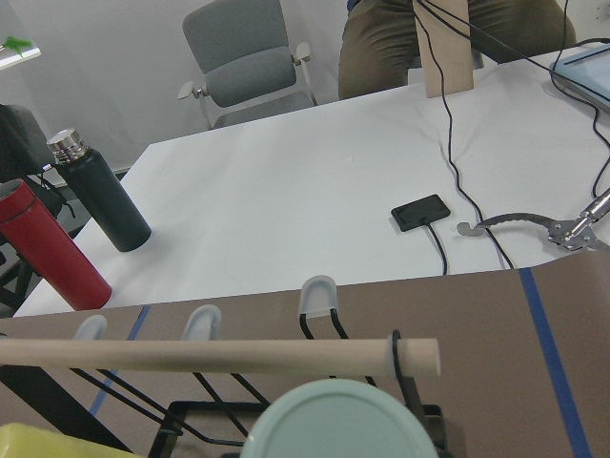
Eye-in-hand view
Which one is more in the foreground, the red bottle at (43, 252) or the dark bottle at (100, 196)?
red bottle

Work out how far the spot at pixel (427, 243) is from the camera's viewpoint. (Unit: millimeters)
608

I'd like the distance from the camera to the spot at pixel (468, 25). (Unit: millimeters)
836

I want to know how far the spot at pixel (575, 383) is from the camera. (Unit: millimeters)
310

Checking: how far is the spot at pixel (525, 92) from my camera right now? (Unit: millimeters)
834

